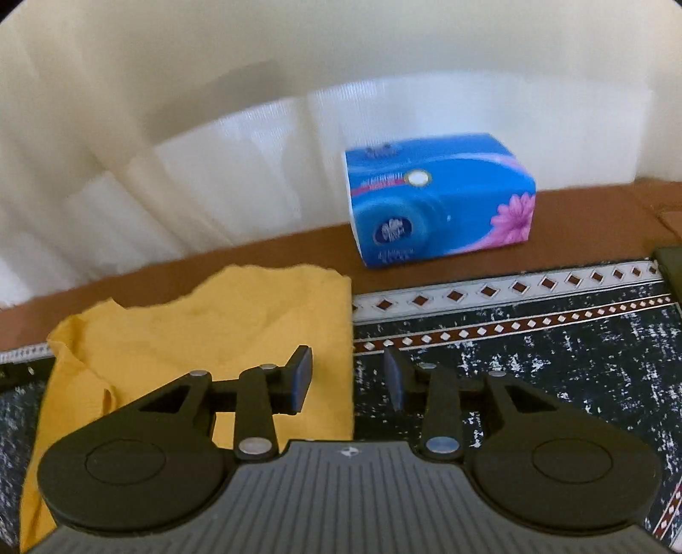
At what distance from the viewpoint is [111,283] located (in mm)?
273

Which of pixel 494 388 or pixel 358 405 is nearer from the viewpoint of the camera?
pixel 494 388

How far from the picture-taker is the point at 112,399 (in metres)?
0.17

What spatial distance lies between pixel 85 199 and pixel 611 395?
1.402ft

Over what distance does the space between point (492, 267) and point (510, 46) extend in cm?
15.9

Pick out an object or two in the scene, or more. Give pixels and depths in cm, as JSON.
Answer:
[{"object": "patterned cloth", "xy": [554, 362], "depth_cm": 14.4}, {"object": "blue tissue box", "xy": [439, 196], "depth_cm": 17.2}]

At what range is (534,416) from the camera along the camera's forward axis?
6.2cm

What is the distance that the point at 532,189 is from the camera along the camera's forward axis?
0.17 m

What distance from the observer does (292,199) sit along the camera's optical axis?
24.8 centimetres

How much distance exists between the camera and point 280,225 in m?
0.26

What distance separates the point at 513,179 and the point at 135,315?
29.4 cm

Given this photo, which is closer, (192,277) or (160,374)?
(160,374)

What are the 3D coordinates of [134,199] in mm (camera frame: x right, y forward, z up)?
(-191, 229, 77)

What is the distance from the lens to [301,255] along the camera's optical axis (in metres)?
0.24

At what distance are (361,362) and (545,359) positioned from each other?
102mm

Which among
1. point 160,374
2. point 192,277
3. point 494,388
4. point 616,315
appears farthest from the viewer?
point 192,277

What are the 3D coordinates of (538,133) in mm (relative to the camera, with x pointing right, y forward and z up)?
(150, 200, 121)

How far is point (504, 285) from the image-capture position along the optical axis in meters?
0.18
